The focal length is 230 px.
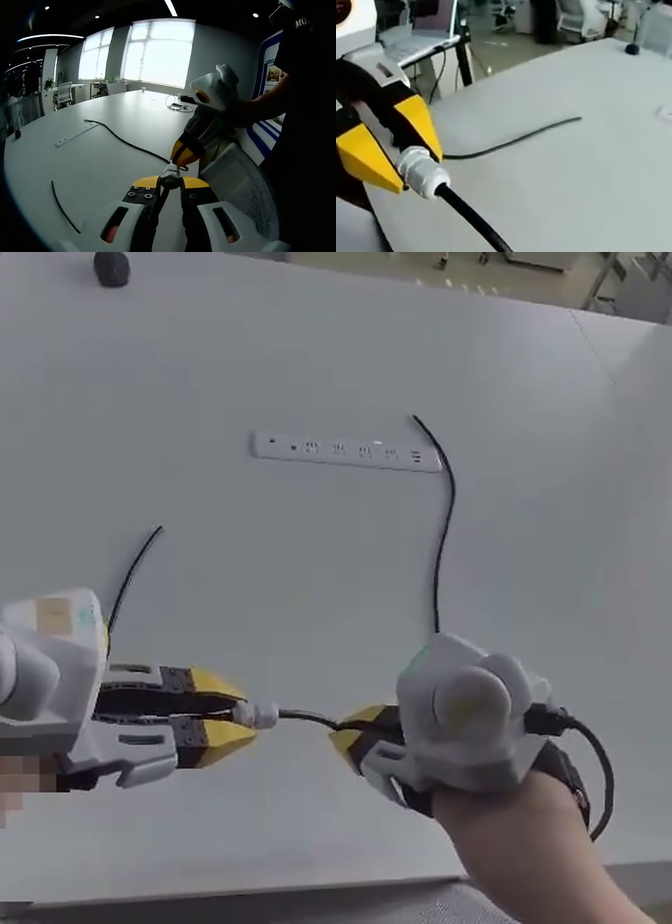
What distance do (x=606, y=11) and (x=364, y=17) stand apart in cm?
372.4

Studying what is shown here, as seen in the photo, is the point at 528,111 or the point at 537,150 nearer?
the point at 537,150

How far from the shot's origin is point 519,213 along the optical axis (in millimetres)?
289

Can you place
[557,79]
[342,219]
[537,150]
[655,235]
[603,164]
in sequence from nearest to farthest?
[655,235]
[342,219]
[603,164]
[537,150]
[557,79]

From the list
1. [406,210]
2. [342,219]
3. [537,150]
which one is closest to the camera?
[342,219]

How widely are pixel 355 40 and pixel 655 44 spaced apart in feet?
4.082

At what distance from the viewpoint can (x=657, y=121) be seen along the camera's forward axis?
43.4 centimetres

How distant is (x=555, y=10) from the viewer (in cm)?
295.4

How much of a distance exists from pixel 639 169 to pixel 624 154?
0.133ft

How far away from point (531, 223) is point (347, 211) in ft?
0.917

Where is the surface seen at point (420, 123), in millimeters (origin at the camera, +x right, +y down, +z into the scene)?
(-50, -3, 132)

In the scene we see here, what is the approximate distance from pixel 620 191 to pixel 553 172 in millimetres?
109

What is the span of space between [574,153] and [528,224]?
15.7cm

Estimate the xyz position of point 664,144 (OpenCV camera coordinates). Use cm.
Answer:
(31.1, 2.2, 36.8)

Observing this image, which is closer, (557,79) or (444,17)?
(444,17)

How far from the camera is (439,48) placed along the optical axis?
0.523 metres

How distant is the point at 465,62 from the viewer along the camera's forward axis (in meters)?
0.750

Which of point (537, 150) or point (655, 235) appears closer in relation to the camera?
point (655, 235)

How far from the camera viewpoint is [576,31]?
2524 mm

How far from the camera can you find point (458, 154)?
40.4 cm

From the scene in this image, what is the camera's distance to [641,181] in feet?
1.002

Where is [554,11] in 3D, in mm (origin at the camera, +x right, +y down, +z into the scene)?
(671, -1700, 2974)

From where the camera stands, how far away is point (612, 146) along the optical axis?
0.379m
